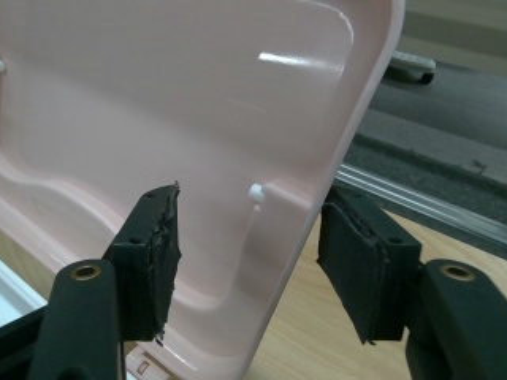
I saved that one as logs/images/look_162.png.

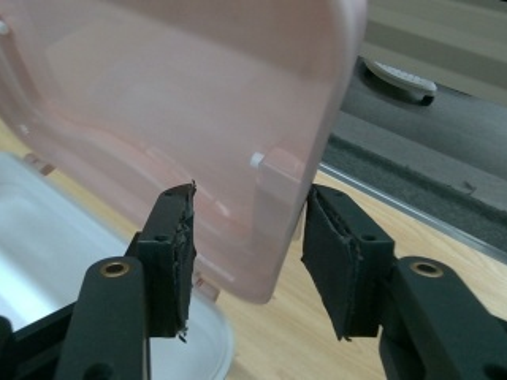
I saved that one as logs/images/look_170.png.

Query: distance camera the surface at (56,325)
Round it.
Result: 6cm
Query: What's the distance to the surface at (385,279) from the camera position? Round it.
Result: 8cm
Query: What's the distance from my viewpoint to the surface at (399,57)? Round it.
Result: 132cm
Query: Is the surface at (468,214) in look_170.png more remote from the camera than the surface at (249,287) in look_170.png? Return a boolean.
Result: True
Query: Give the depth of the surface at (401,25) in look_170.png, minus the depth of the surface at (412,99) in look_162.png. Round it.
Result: -35cm
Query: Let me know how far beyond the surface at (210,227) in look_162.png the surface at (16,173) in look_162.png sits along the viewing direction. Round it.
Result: 4cm
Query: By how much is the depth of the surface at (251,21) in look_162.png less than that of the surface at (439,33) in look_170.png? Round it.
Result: 110cm
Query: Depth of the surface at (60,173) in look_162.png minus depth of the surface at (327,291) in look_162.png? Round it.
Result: -12cm
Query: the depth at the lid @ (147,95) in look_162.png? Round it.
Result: 15cm
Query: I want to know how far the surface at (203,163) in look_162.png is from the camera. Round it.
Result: 14cm
